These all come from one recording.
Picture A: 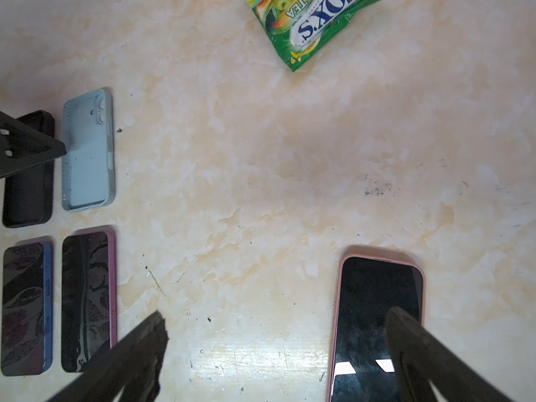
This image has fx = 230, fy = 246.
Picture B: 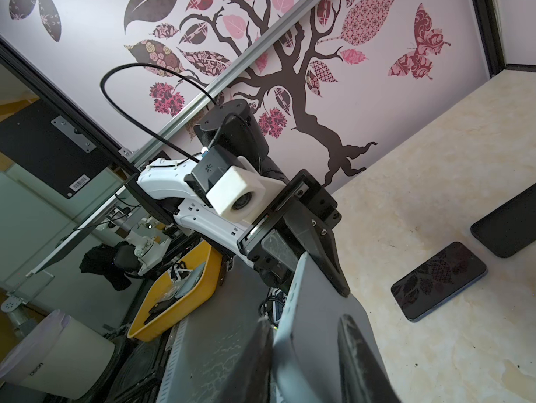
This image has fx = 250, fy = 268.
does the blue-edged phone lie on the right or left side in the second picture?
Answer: right
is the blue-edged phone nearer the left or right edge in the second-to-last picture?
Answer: left
